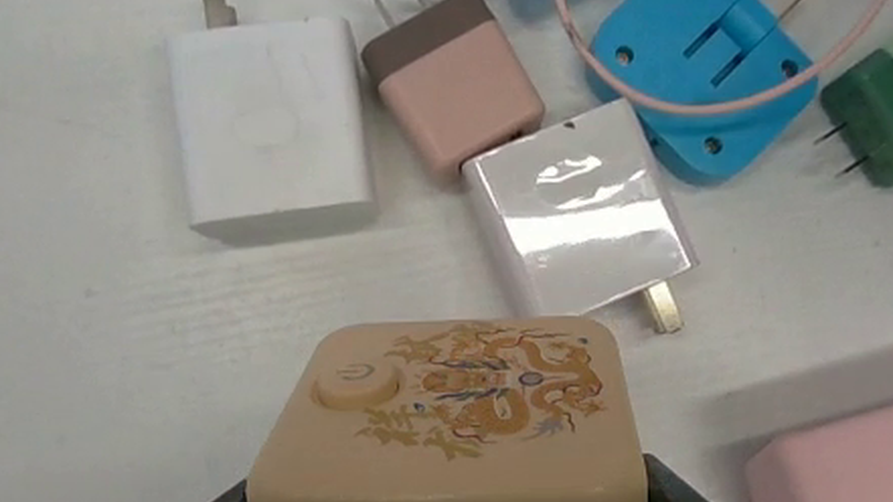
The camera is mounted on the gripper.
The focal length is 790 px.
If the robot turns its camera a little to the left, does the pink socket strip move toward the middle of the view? No
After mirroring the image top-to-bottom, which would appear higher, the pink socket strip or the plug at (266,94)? The pink socket strip
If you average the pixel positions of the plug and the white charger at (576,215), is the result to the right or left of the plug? Right
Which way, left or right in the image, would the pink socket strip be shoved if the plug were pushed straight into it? Right
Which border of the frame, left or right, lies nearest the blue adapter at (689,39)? Right
